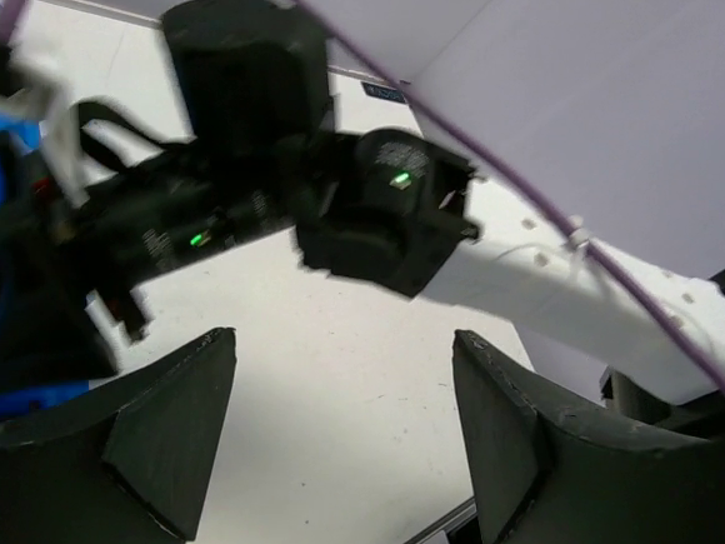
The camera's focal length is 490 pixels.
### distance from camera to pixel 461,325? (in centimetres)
Roughly 75.8 centimetres.

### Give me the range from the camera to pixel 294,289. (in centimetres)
That's 59.1 centimetres.

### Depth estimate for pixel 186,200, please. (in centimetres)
It's about 23.7 centimetres away.

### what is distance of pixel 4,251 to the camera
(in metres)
The camera is 0.189 metres from pixel 4,251.

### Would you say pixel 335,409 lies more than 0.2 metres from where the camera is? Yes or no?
Yes.

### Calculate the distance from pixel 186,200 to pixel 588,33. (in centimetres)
Estimated: 78.5 centimetres.

